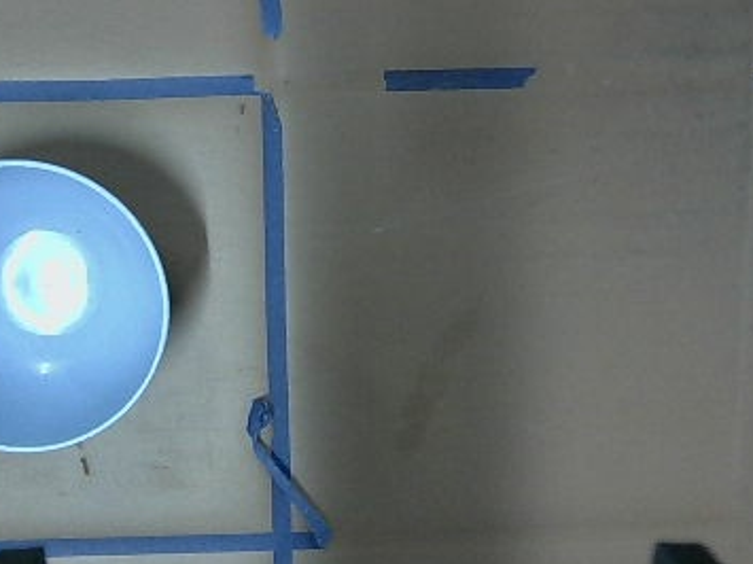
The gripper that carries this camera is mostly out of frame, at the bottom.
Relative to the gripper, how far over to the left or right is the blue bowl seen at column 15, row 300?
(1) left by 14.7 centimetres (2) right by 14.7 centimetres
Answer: (1) left by 14.7 centimetres
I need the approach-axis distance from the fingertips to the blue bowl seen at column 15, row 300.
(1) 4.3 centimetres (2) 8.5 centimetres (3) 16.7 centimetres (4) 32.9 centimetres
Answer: (4) 32.9 centimetres
